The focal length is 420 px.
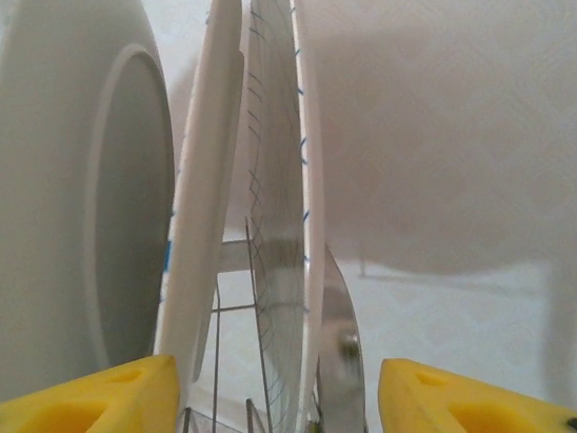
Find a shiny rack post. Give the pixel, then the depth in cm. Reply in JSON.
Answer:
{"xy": [345, 361], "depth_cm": 17.4}

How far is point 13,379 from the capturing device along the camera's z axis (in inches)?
4.06

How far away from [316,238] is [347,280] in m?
0.303

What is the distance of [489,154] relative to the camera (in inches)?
11.62

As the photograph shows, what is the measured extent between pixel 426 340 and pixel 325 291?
235mm

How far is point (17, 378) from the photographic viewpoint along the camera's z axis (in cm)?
10.5

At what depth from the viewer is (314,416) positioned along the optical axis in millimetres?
184

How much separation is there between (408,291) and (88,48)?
1.032 feet

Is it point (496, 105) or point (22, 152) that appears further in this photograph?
point (496, 105)

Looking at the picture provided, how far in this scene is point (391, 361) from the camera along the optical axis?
87mm

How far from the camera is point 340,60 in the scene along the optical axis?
0.317m

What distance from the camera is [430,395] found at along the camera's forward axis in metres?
0.072

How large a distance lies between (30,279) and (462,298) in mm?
326

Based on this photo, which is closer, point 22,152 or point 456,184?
point 22,152

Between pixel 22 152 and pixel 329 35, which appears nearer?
pixel 22 152

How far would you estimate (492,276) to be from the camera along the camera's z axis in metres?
0.329

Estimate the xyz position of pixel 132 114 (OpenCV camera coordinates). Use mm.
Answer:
(-70, -46, 183)

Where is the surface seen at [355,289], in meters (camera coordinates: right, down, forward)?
(0.064, 0.069, 0.397)
